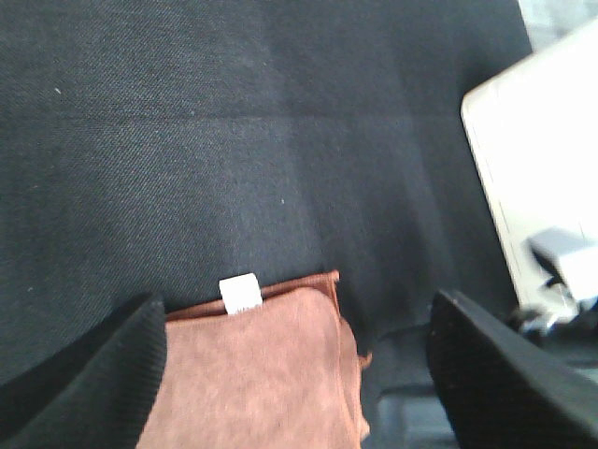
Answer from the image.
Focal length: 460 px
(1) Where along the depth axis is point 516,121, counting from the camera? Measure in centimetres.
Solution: 47.3 centimetres
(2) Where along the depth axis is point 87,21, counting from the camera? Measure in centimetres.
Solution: 31.5 centimetres
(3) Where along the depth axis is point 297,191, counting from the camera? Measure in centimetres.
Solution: 38.3 centimetres
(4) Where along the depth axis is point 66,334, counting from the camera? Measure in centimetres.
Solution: 26.8 centimetres
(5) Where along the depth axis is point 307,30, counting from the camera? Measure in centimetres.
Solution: 43.1 centimetres
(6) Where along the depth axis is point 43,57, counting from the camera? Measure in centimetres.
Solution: 29.4 centimetres
